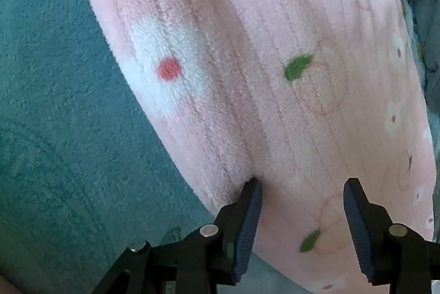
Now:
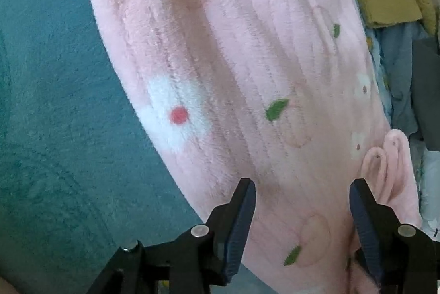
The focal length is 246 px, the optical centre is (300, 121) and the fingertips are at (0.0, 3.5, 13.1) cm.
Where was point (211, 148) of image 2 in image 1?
[210, 111]
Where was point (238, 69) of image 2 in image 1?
[249, 16]
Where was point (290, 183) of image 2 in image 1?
[309, 157]
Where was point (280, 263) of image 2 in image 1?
[295, 249]
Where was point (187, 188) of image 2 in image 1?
[181, 162]
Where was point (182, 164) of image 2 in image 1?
[174, 132]
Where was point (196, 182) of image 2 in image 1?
[191, 153]
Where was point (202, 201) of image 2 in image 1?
[200, 177]
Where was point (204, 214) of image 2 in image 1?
[202, 194]
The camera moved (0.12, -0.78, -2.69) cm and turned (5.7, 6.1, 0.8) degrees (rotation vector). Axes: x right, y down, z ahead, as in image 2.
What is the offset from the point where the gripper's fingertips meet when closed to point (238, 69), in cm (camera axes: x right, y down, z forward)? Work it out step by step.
In image 1: (249, 16)
Lens distortion: too large to triangulate
Depth ≈ 12.9 cm
Right of the camera ≈ -3.4 cm
Down from the camera ≈ -2.8 cm
Offset = (right, down, depth) − fingertips = (-3.4, -2.8, 12.9) − (0.0, 3.5, 13.1) = (-3.4, -6.3, -0.2) cm
Between the fingers? no
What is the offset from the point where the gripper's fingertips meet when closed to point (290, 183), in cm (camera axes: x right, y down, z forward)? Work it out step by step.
In image 1: (309, 157)
Lens distortion: small
Without the rotation = (309, 157) rotated by (-5.7, -6.1, -0.8) degrees = (283, 183)
Parallax in x = 283 − 290 = -7 px, too small to triangulate
Depth ≈ 16.1 cm
Right of the camera = (x − centre x) × depth / focal length = (290 − 300) × 16.1 / 246 = -0.7 cm
Down from the camera = (y − centre y) × depth / focal length = (183 − 121) × 16.1 / 246 = 4.1 cm
Offset = (right, down, depth) − fingertips = (-0.7, 4.1, 16.1) − (0.0, 3.5, 13.1) = (-0.7, 0.6, 3.0) cm
Between the fingers? no
